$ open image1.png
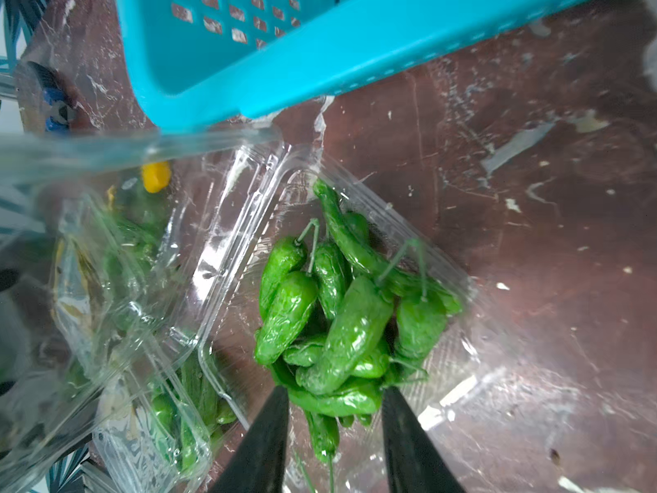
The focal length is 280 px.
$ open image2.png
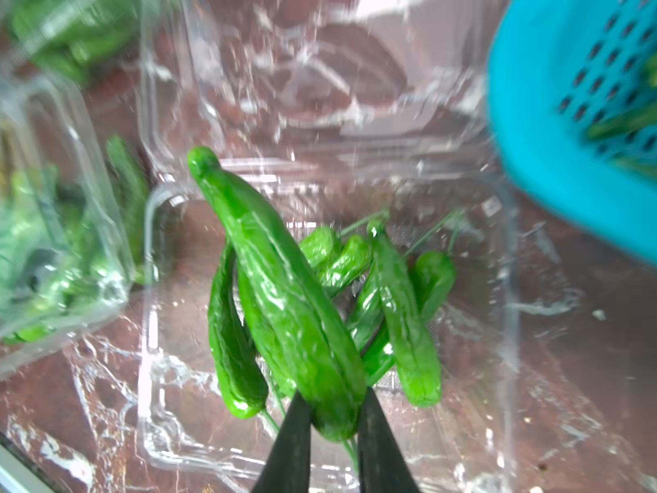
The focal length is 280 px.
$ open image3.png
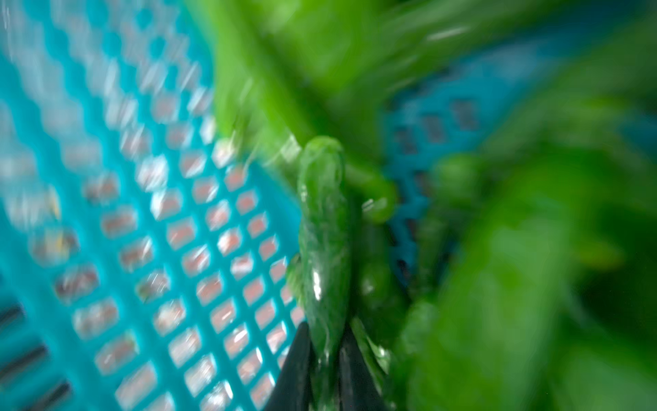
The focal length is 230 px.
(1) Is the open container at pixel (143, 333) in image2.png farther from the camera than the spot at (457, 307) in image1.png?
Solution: Yes
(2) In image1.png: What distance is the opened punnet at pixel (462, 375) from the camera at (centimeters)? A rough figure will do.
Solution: 16
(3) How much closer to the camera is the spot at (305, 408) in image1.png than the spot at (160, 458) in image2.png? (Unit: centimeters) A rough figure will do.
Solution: 3
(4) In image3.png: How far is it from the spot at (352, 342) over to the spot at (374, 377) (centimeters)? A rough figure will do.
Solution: 3
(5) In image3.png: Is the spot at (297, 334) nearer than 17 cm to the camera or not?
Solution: Yes
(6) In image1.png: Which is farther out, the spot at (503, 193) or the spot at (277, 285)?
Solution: spot at (277, 285)
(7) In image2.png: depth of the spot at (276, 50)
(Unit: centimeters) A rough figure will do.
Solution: 19
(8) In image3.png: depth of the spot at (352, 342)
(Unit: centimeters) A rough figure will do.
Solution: 8
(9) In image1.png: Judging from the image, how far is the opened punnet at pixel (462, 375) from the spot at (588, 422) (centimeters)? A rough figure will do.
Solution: 6
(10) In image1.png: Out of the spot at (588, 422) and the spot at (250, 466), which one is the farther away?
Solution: spot at (588, 422)
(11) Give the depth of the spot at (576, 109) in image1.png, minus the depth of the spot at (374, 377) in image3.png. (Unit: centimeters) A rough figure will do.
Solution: 3
